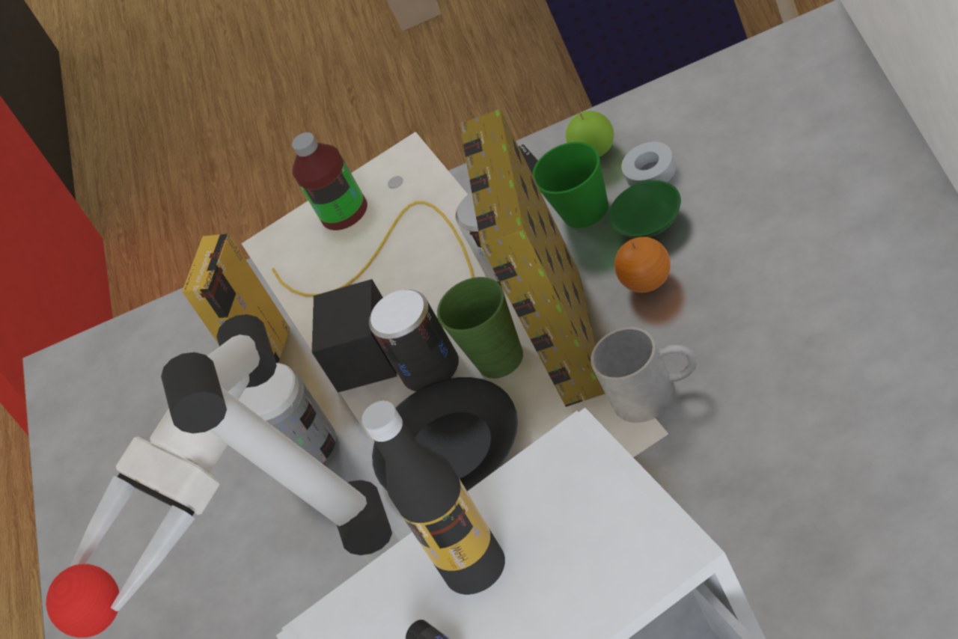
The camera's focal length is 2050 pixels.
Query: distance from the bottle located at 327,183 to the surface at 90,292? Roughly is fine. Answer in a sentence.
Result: The distance of the bottle located at 327,183 from the surface at 90,292 is about 5 ft.
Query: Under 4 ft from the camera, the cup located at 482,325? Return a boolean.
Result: False
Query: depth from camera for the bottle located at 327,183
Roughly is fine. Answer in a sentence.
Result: The estimated depth of the bottle located at 327,183 from the camera is 9 ft.
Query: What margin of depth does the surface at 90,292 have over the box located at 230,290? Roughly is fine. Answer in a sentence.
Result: The distance from the camera to the surface at 90,292 exceeds that to the box located at 230,290 by 5 ft.
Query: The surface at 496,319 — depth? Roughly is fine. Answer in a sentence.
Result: The distance from the camera to the surface at 496,319 is 8 ft.
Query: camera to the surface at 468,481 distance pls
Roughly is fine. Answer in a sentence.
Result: The depth of the surface at 468,481 is 8 ft.
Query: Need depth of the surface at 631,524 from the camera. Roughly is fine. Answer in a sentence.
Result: From where the picture was taken, the surface at 631,524 is about 6 ft away.
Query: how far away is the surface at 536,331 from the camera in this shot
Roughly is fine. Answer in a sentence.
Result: The estimated depth of the surface at 536,331 from the camera is 7 ft.
